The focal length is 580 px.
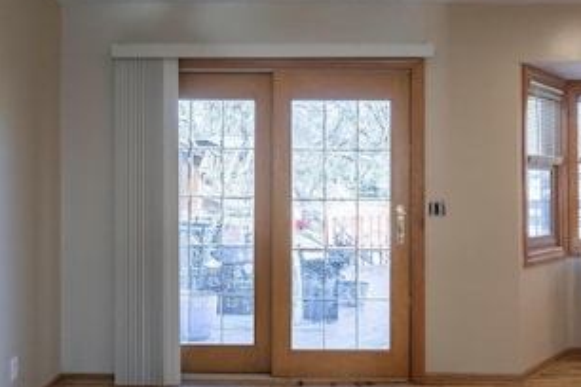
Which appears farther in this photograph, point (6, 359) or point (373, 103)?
point (373, 103)

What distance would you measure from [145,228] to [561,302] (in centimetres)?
299

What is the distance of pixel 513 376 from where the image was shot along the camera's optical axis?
3.73m

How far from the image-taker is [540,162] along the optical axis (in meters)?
4.16

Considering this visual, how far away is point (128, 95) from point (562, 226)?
3.24 metres

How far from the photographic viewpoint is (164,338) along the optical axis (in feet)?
11.8

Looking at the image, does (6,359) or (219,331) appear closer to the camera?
(6,359)

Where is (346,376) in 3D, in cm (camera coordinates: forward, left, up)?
(379, -36, -119)

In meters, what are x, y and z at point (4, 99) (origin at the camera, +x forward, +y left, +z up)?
(2.93, 1.46, 0.48)

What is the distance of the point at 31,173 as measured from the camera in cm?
325

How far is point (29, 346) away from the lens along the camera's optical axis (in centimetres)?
323

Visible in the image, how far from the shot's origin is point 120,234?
11.9 ft

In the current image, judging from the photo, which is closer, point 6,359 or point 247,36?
point 6,359

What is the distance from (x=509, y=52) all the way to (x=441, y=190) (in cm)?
98

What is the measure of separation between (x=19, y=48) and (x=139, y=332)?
71.2 inches

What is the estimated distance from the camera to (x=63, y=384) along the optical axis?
361 cm

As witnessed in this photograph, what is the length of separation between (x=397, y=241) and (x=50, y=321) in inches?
87.9

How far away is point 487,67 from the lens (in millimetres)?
3753

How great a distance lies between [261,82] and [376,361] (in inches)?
77.3

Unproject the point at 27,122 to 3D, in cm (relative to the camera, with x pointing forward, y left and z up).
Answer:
(320, 147, 39)

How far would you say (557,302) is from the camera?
4.22 meters
